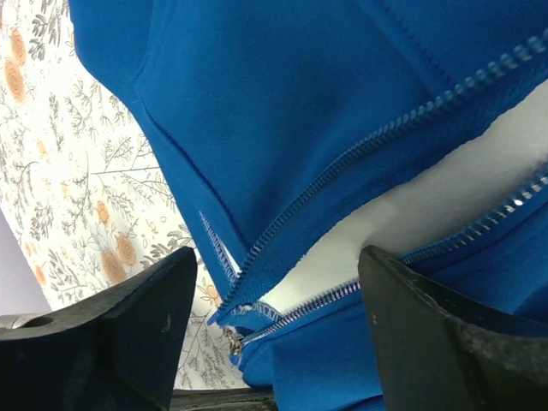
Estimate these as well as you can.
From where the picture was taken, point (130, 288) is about 98 mm away.
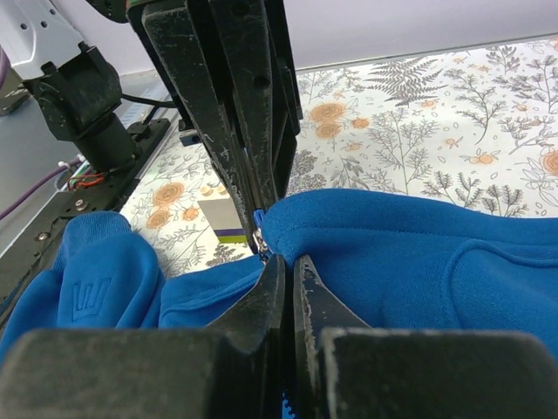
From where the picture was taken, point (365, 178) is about 375 mm away.
